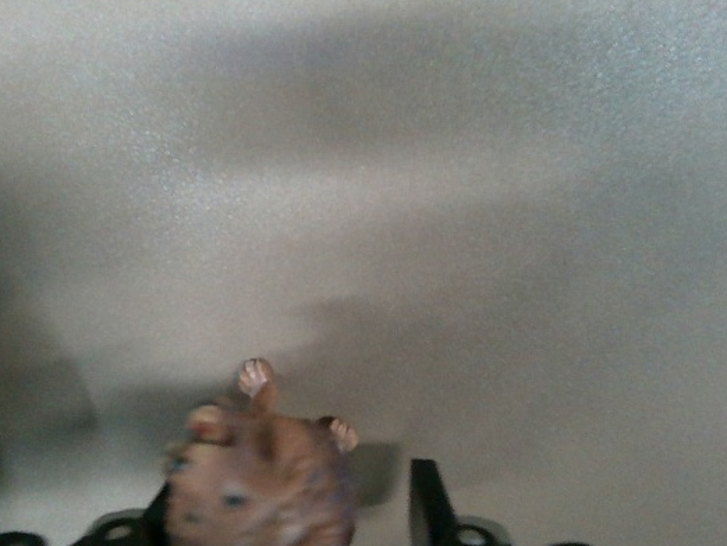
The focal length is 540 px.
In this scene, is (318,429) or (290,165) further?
(290,165)

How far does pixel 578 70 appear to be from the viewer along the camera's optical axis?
0.14 metres

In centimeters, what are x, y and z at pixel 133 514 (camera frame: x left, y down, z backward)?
(6.8, 7.1, -15.2)

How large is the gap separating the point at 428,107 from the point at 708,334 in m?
0.10

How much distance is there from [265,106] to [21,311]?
3.40 inches

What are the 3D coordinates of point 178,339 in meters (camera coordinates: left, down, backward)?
(0.051, 0.018, -0.146)

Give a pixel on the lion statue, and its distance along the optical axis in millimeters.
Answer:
[262, 511], 82 millimeters

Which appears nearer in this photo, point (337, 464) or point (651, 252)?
point (337, 464)

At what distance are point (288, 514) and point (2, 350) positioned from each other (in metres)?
0.11

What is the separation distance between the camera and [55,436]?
0.15 meters

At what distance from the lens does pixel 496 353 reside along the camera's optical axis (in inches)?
6.00

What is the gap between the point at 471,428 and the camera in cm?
15.8

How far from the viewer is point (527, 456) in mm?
161

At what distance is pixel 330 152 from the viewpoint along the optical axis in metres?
0.14

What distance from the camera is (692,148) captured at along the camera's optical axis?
141mm

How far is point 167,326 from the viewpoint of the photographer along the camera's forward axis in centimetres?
14.5

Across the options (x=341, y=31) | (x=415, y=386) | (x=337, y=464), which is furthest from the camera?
(x=415, y=386)

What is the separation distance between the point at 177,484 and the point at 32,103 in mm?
101
